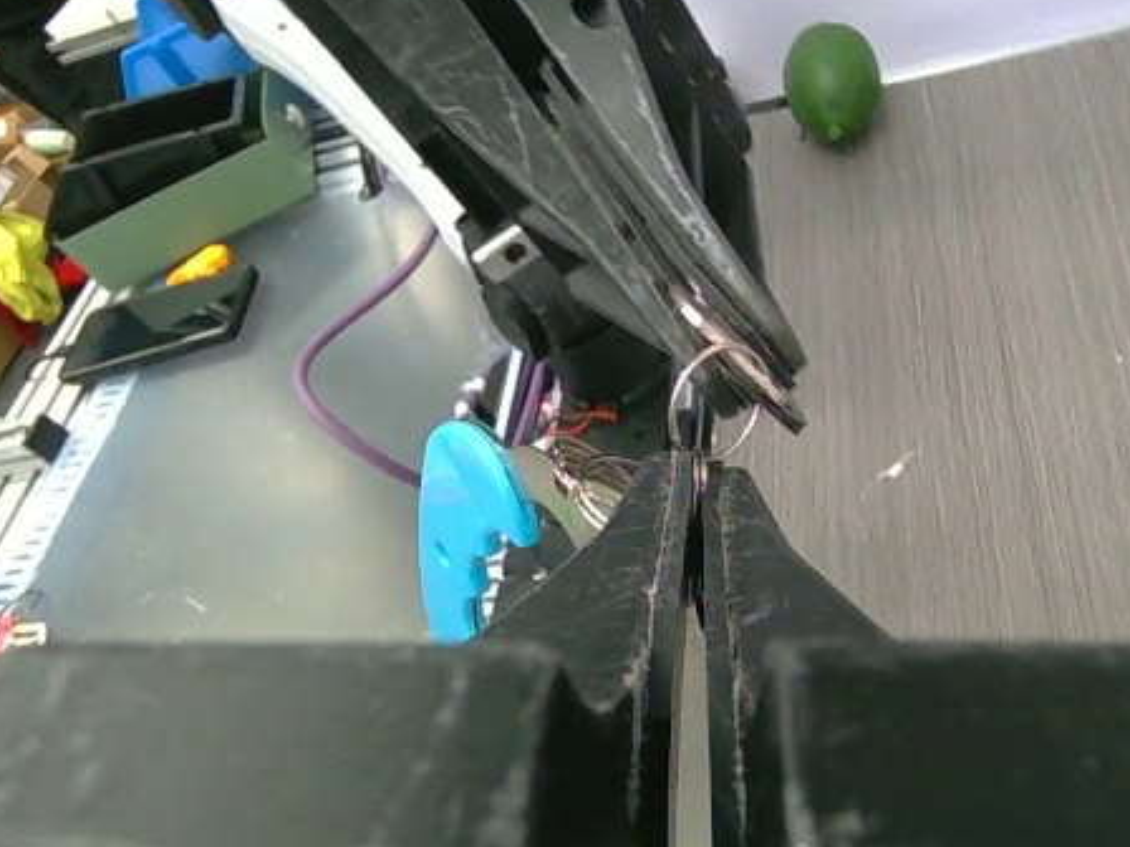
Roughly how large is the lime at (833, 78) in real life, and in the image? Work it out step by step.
Physical size ≈ 7.8 cm
Edges: (833, 23), (833, 144)
Size in pixels = 144 - 23 = 121 px
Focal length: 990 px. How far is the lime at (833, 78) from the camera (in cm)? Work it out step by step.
Depth = focal length · physical size / size in pixels = 990 · 7.8 / 121 = 63.8 cm
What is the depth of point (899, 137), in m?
0.65
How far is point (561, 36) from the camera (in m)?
0.19
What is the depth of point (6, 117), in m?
2.87
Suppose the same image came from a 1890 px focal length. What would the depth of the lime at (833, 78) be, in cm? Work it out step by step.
Depth = focal length · physical size / size in pixels = 1890 · 7.8 / 121 = 121.8 cm
